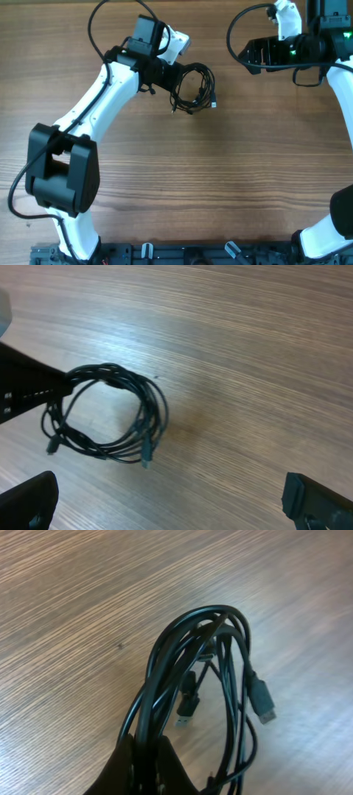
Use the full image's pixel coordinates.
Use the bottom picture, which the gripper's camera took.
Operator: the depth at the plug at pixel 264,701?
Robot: 16.8 centimetres
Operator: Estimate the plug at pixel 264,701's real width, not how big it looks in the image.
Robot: 1.4 centimetres
